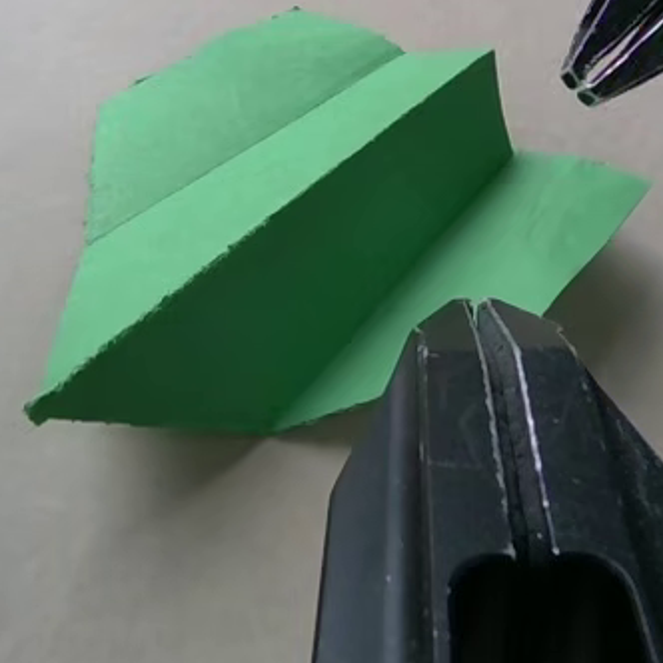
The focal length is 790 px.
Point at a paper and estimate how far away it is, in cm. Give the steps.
Pixel: (310, 184)
Opposite edges: (90, 199), (553, 299)
Span in the image = √((553 − 90)² + (299 − 199)²) = 474 px
Physical span ≈ 10.1 cm
Depth = focal length × physical span / span in the image = 790 × 10.1 / 474 = 16.8 cm
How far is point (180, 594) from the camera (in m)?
0.14
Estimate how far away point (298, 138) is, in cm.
17.3
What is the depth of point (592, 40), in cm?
14.3
